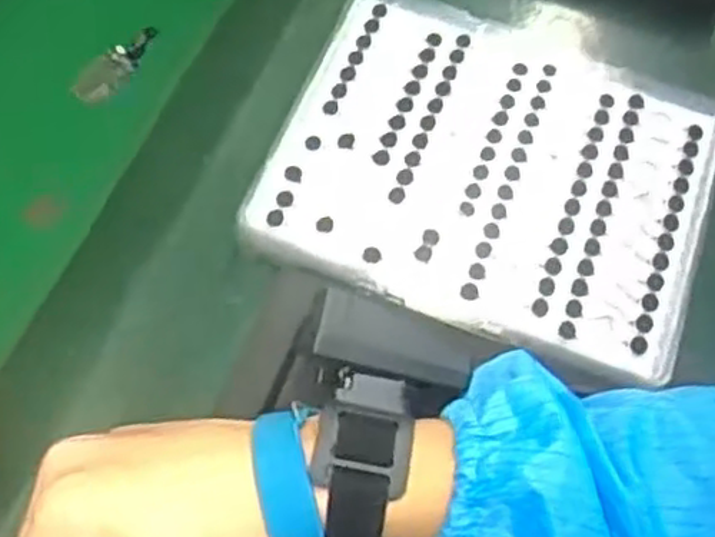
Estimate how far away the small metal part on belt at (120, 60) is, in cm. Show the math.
Opposite edges: (79, 100), (157, 27)
Physical size ≈ 6.0 cm
Apparent size = √((157 - 79)² + (100 - 27)²) = 107 px
Focal length ≈ 900 px
Depth = focal length · physical size / apparent size = 900 · 6.0 / 107 = 50.5 cm
